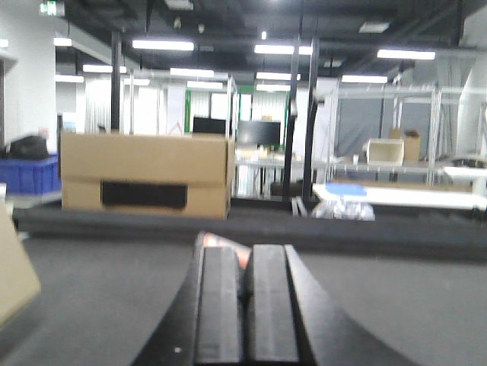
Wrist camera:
[request] For a 0.1 m opening, is the brown cardboard box seen at (196, 164) narrow enough? (yes/no)
[reply] no
[request] Give an estimate of the overall length of the brown cardboard box seen at (196, 164). Measure in meters. Digits only.
[reply] 0.49
[request] How far is the brown cardboard box seen at (196, 164) from me, looking through this camera, in meters? Digits only.
[reply] 1.07
[request] Length of the straight line joining the brown cardboard box seen at (196, 164) and the blue bin seen at (26, 177), in meters? Digits only.
[reply] 1.13
[request] The blue bin is how far from the camera, in meters? Digits only.
[reply] 1.77
